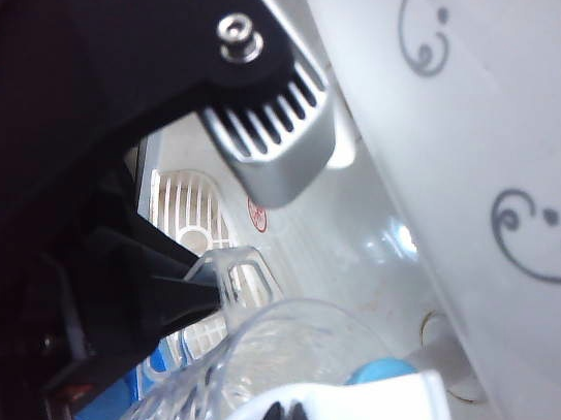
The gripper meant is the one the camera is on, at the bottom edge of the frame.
The lateral move that lines the hand up with the white vertical switch near (x=350, y=415) is 14 millimeters to the right.
In camera coordinates, the white vertical switch near (x=350, y=415) has a depth of 97 millimeters.
